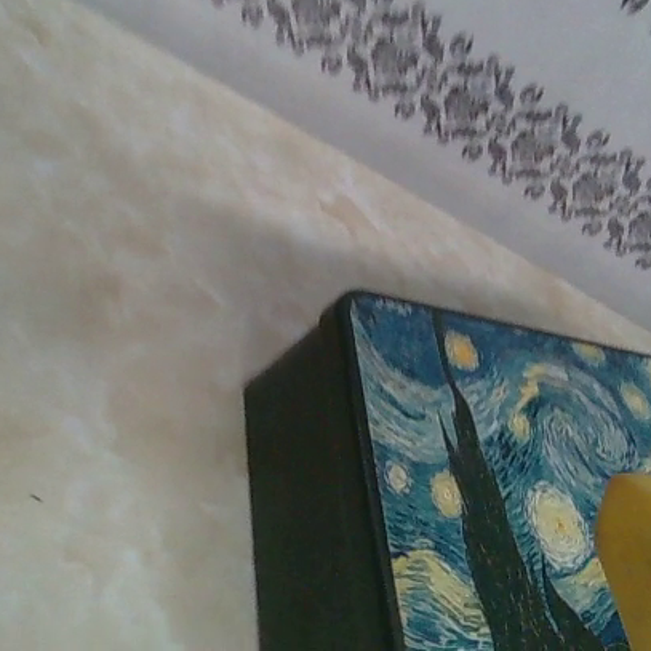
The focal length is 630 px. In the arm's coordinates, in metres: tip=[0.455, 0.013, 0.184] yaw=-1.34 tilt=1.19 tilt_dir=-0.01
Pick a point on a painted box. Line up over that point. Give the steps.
Painted box: at (435, 450)
Spot straight below the gripper: (22, 641)
Error right in the picture ~ 0.109 m
Error up in the picture ~ 0.059 m
Picture right, in the arm's axes = (cos(yaw), sin(yaw)) = (cos(-1.34), sin(-1.34)) = (0.229, -0.973)
Picture up, in the arm's axes = (-sin(yaw), cos(yaw)) = (0.973, 0.229)
Move = error right * picture right + error up * picture up = 0.109 * (0.229, -0.973) + 0.059 * (0.973, 0.229) = (0.082, -0.093) m
Goal = tip + move = (0.455, 0.013) + (0.082, -0.093) = (0.537, -0.080) m
Distance to move = sqrt(0.082**2 + (-0.093)**2) = 0.124 m
Lined up to begin with (within 0.02 m)? 0.124 >= 0.02, so no
